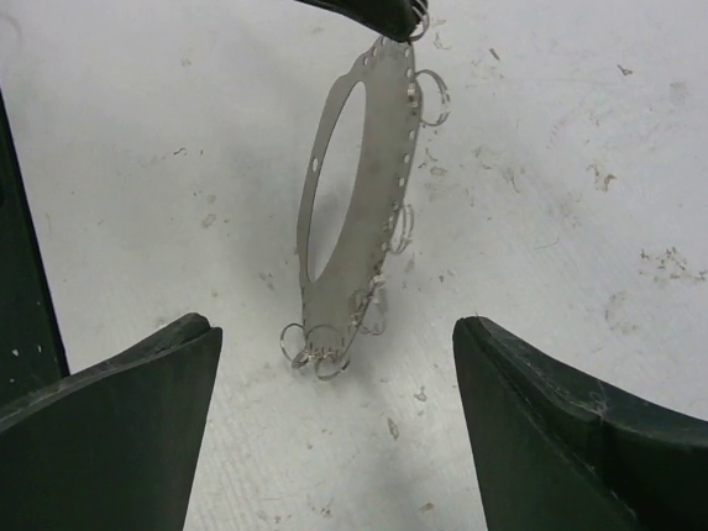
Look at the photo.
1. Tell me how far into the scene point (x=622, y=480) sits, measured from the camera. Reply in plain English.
Depth: 2.5 inches.
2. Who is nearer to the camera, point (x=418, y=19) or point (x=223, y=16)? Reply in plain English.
Looks like point (x=418, y=19).
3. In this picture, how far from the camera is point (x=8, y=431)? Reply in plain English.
About 2.6 inches.
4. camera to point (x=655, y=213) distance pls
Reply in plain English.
It's roughly 13.2 inches from the lens.
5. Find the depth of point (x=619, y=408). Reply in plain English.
Close to 3.2 inches.
